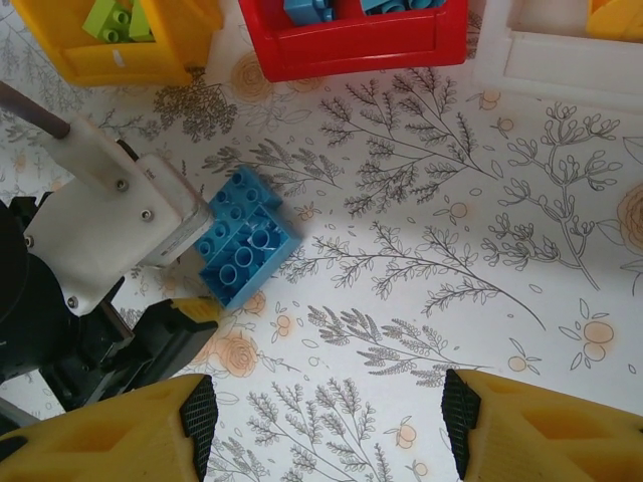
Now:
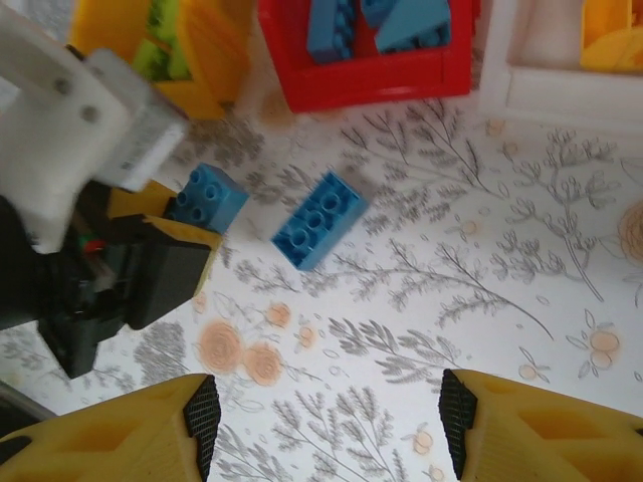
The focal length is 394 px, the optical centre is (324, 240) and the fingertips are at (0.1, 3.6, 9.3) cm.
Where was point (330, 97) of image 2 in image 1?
[309, 64]
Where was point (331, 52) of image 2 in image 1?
[310, 12]
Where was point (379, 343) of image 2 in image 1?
[361, 333]
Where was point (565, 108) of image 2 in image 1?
[568, 80]
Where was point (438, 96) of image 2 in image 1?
[429, 65]
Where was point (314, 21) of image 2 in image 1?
out of view
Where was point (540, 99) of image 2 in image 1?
[542, 69]
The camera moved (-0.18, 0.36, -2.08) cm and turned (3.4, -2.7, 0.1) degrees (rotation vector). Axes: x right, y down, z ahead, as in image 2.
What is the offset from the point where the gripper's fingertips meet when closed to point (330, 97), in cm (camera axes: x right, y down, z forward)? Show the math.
Same point in image 1: (309, 64)
Lens distortion: small
Corrected for the turn = (309, 64) rotated by (-3.4, 2.7, -0.1) degrees = (327, 91)
Disparity in y = 91 - 97 = -6 px, too small to triangulate
Depth ≈ 25.7 cm
Right of the camera = (x - centre x) · depth / focal length = (330 - 324) · 25.7 / 394 = 0.4 cm
Down from the camera = (y - centre y) · depth / focal length = (97 - 240) · 25.7 / 394 = -9.3 cm
Offset = (right, down, depth) - fingertips = (0.4, -9.3, 25.7) - (0.1, 3.6, 9.3) = (0.3, -12.9, 16.4) cm
Would the fingertips close on that exact spot? no
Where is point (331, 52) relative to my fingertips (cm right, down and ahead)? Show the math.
Same point in image 1: (310, 12)
Lens distortion: small
Corrected for the turn = (310, 12) rotated by (-3.4, 2.7, -0.1) degrees = (328, 42)
Disparity in y = 42 - 52 = -10 px
Pixels from centre = 42 - 240 = -198 px
Depth = (focal length · move down - pixels from centre · move ahead) / disparity = (394 · 0.36 - (-198) · (-2.08)) / (-10) = (141.84 - 411.84) / (-10) = -270 / (-10) = 27.0 cm
Right of the camera = (x - centre x) · depth / focal length = (331 - 324) · 27.0 / 394 = 0.5 cm
Down from the camera = (y - centre y) · depth / focal length = (52 - 240) · 27.0 / 394 = -12.9 cm
Offset = (right, down, depth) - fingertips = (0.5, -12.9, 27.0) - (0.1, 3.6, 9.3) = (0.4, -16.5, 17.7) cm
Would the fingertips close on that exact spot? no
